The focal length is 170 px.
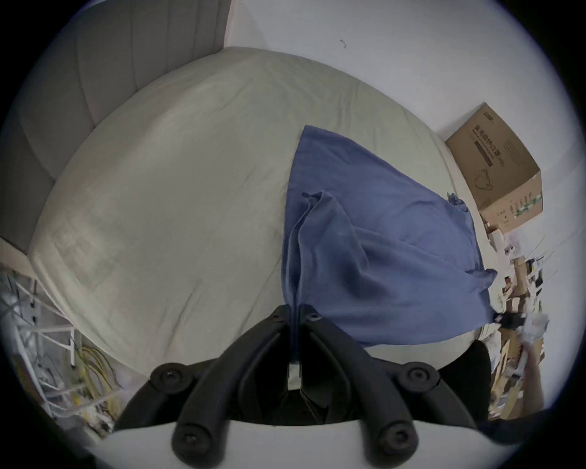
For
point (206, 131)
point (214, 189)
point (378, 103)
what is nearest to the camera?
point (214, 189)

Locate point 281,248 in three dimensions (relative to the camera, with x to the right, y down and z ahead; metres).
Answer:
(-0.013, 0.014, 0.185)

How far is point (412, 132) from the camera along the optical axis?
1.642 feet

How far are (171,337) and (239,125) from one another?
30.3cm

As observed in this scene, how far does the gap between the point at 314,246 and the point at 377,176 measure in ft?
0.64

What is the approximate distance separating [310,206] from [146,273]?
200 mm

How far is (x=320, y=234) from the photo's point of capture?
20.2cm

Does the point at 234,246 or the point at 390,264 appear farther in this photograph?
the point at 390,264

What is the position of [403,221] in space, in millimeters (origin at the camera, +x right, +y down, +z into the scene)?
(190, -24, 260)

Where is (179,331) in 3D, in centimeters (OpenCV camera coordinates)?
(-10.8, 9.2, 12.6)

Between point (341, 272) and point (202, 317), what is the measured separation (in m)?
0.16

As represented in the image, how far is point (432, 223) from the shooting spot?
0.28 m

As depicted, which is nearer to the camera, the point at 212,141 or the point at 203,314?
the point at 203,314

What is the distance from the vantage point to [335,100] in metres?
0.38

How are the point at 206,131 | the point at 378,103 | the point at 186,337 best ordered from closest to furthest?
the point at 186,337 < the point at 206,131 < the point at 378,103

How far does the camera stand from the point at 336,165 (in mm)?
261

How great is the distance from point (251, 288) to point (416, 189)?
0.38 meters

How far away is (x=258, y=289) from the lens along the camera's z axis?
16.3 centimetres

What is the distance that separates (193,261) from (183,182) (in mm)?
100

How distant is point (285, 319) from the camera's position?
8.7 centimetres

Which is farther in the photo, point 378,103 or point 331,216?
point 378,103

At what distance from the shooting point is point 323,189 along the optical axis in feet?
0.76

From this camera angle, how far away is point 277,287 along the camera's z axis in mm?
170
